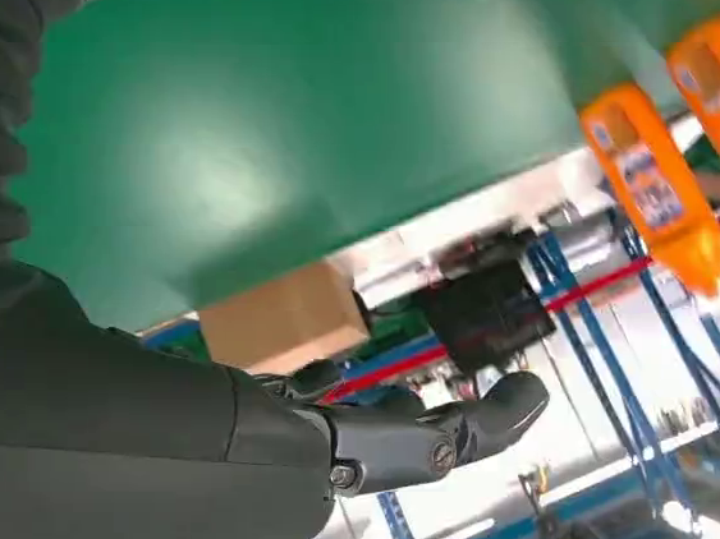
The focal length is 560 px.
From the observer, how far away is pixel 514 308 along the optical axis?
6.820 feet

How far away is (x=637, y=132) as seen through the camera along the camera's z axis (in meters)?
0.647

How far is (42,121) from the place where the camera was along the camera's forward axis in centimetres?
36.0

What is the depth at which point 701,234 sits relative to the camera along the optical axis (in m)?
0.603

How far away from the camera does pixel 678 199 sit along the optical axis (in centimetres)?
61.8
